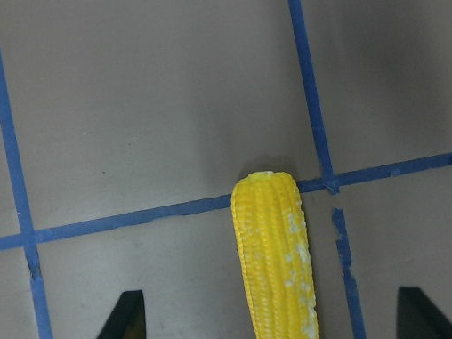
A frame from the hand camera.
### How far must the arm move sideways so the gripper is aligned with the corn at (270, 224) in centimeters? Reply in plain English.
Probably 1.1 centimeters to the right.

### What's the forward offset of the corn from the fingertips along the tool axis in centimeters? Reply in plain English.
Roughly 12.3 centimeters ahead of the tips.

